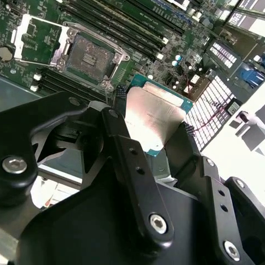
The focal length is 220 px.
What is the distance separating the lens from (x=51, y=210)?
0.060 metres

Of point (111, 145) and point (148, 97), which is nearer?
point (111, 145)

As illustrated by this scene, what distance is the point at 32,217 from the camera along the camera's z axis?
0.205 ft

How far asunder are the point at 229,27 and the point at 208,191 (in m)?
0.257

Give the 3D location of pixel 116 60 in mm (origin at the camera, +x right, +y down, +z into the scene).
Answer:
(-24, -106, 320)

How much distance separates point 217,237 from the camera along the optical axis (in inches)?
2.69

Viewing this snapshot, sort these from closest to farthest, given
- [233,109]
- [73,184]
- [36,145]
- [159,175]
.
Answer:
1. [36,145]
2. [233,109]
3. [73,184]
4. [159,175]

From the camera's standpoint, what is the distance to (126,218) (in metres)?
0.065

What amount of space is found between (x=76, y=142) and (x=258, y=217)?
0.087 m

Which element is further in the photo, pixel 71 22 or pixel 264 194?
pixel 264 194

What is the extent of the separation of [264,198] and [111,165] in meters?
0.563

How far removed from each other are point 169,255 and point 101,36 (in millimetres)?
303

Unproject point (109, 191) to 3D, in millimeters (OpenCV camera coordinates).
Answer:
(-8, 20, 74)

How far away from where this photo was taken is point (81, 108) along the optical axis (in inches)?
4.05

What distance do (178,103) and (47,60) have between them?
0.859 ft

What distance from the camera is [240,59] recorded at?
0.728 feet

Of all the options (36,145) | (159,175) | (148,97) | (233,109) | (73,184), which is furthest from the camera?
(159,175)

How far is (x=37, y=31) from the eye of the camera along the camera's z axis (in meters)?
0.308

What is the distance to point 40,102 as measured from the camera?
93 mm

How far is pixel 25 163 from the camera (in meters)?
0.065

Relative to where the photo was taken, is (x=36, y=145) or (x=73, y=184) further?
(x=73, y=184)

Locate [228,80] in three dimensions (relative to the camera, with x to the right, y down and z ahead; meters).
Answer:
(0.116, -0.063, 0.264)
